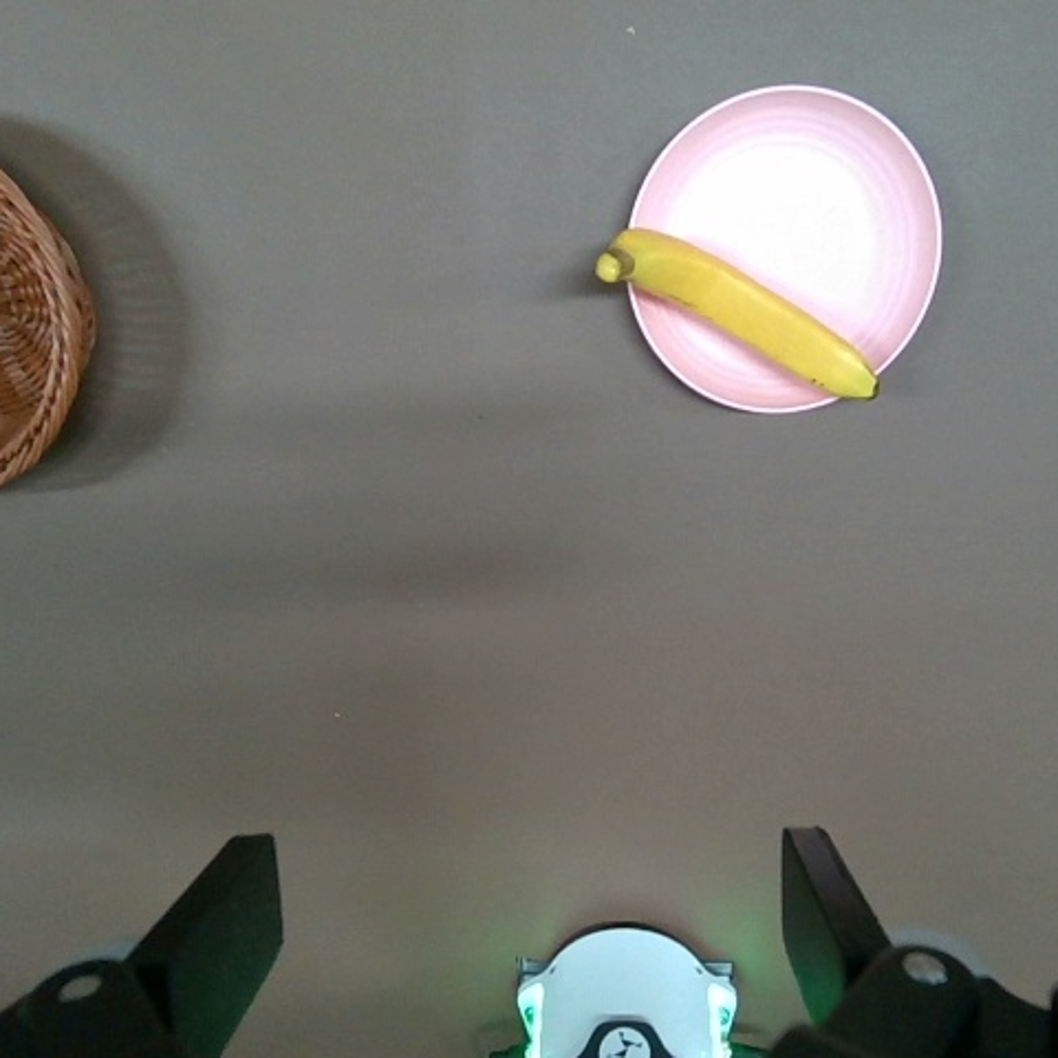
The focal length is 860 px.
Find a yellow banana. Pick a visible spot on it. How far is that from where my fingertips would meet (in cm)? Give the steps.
Where the fingertips would meet: pixel (531, 842), depth ~ 16.4 cm
Yellow banana: pixel (666, 265), depth ~ 52.3 cm
Forward = object depth - fingertip depth = 52.3 - 16.4 = 35.9 cm
Right of the fingertips ~ 5.9 cm
Down from the fingertips ~ -22.4 cm
Distance = sqrt(forward**2 + right**2 + down**2) = sqrt(35.9**2 + 5.9**2 + (-22.4)**2) = 42.7 cm
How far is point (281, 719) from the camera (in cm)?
68.0
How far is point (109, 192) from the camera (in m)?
0.56
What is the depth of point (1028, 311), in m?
0.56
